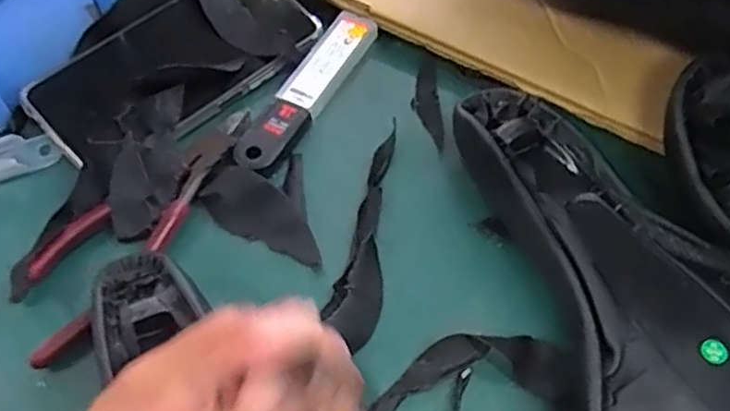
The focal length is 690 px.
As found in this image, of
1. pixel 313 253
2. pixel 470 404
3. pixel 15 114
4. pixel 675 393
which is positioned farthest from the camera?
pixel 15 114

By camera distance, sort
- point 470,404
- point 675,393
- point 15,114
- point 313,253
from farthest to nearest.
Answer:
point 15,114 > point 313,253 > point 470,404 > point 675,393

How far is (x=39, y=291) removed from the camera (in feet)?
1.120

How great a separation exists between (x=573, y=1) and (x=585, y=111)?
0.211ft

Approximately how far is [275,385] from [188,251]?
0.524ft

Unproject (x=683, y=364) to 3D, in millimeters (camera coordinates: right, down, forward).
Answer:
(129, 65, 280)

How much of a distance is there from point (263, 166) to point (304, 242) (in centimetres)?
5.1

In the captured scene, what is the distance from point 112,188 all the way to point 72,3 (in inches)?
4.77

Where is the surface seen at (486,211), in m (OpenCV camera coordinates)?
(0.064, 0.004, 0.364)

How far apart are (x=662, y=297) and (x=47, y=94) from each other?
341 mm

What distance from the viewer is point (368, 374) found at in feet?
1.036

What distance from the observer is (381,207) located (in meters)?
0.368

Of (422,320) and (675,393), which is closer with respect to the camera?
(675,393)

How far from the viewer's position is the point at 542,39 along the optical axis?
42.2 centimetres

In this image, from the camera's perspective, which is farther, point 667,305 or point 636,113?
point 636,113

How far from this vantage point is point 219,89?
0.404 meters

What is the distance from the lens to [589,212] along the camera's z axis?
324 millimetres

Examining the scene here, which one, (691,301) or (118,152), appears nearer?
(691,301)

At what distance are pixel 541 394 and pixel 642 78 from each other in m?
0.197

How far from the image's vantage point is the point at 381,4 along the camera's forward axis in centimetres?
43.4

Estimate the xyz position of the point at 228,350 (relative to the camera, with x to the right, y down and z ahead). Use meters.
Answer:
(-0.042, 0.044, 0.207)

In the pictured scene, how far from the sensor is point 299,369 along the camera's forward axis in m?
0.207

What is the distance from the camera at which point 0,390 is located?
0.315 m
